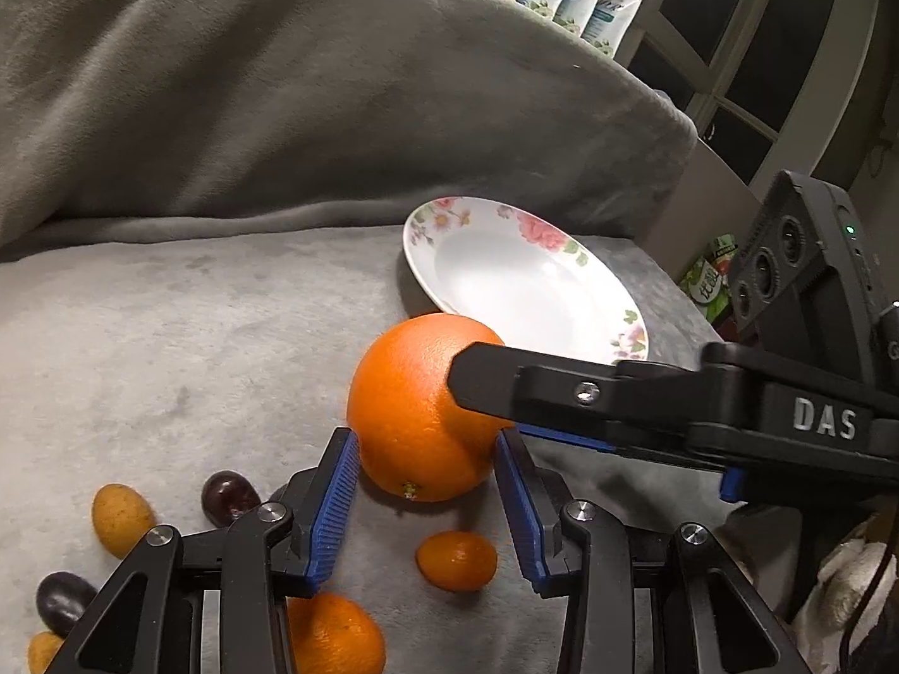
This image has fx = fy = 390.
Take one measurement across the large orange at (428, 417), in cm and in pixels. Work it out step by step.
Real span ~ 6.4 cm
Edges: (418, 316), (437, 502)
Apparent span = sqrt((437 - 418)**2 + (502 - 316)**2) = 187 px
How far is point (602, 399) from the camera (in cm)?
8.0
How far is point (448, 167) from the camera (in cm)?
28.1
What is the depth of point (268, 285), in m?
0.20
